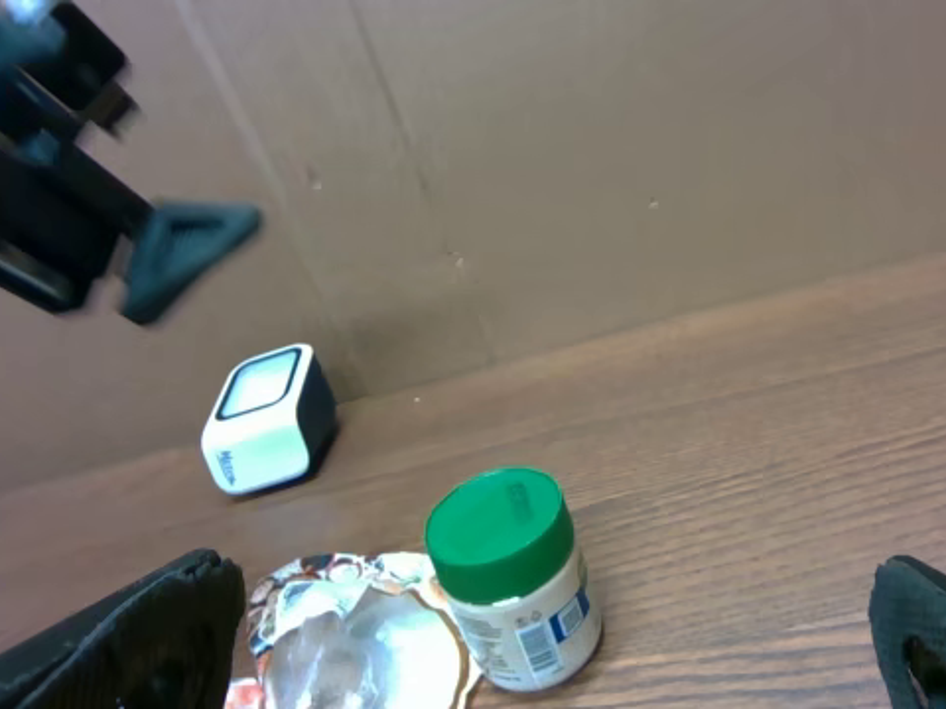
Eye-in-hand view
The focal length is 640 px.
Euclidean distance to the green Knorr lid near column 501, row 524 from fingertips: 19.5 centimetres
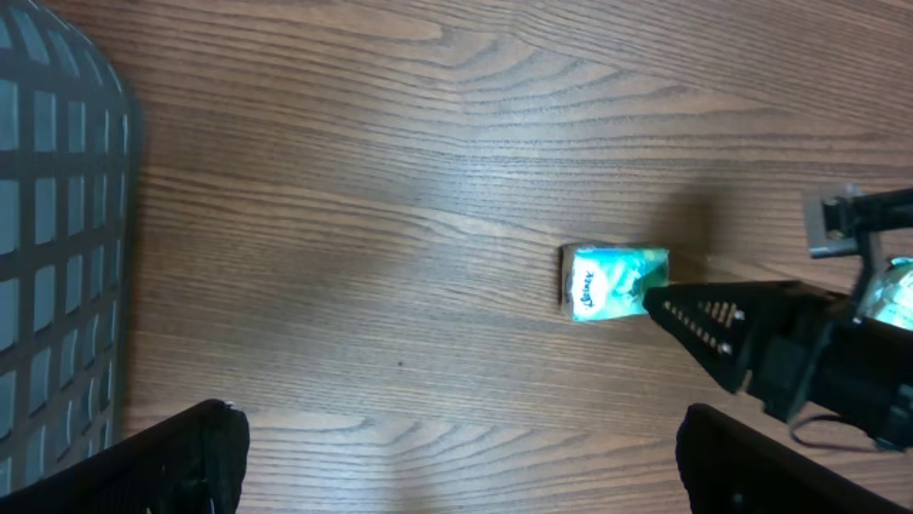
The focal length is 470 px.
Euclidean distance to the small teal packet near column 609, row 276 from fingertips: 25.8 centimetres
